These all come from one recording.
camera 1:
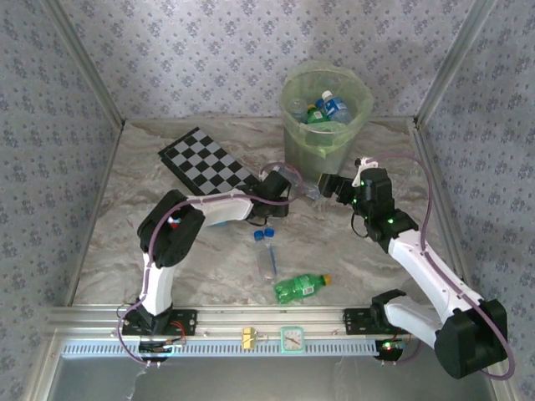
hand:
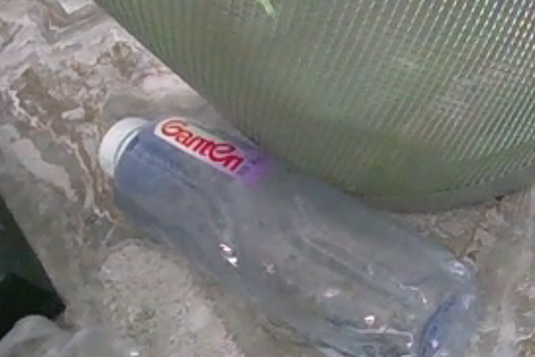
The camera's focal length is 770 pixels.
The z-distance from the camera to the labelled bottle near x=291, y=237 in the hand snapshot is 279 mm.
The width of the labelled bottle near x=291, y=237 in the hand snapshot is 53 mm.
